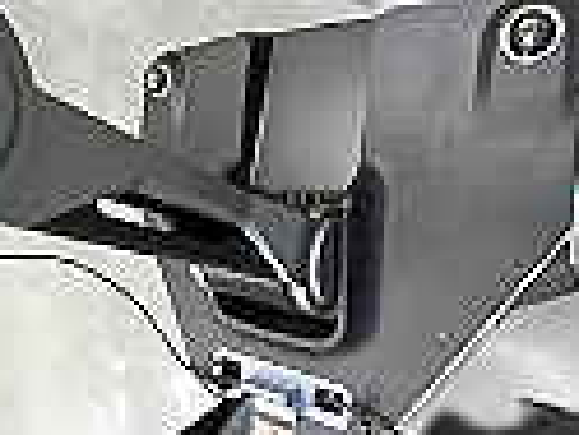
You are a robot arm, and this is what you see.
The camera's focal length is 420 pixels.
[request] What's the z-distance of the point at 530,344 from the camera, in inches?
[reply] 25.8 in.
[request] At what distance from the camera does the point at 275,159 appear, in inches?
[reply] 24.0 in.
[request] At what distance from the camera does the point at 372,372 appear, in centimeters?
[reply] 47.0 cm.
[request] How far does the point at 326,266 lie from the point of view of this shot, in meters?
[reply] 0.442 m.
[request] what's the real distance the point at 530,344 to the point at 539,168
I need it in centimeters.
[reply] 40.0 cm.
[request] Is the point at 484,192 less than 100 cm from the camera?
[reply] Yes.
